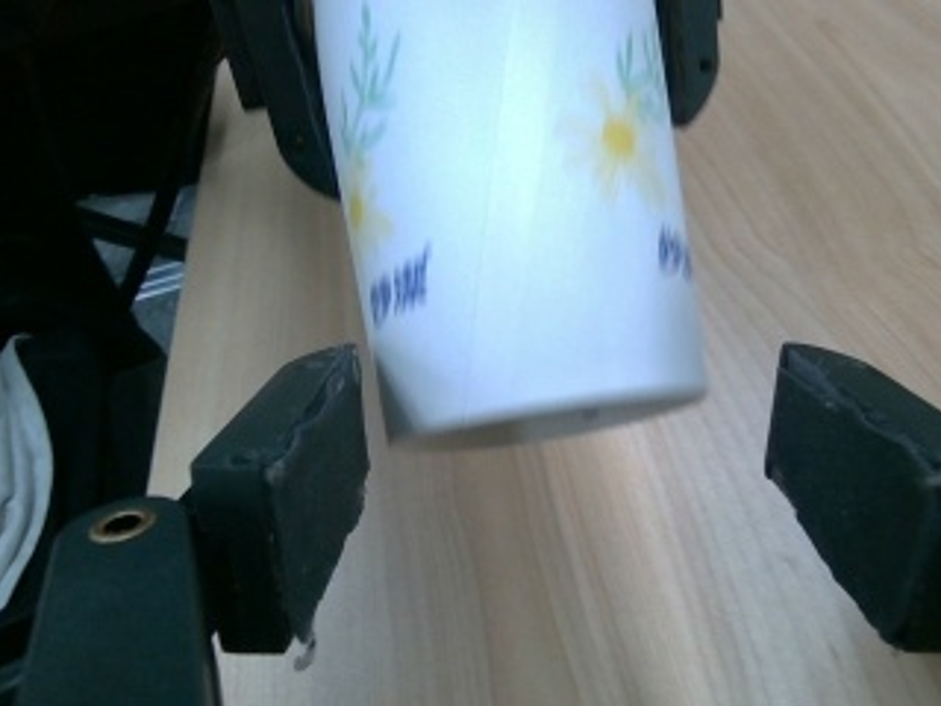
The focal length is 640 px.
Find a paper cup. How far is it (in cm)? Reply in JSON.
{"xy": [498, 104], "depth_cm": 9.0}
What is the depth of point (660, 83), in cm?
10.3
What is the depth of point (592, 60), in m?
0.093
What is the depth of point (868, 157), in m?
0.275
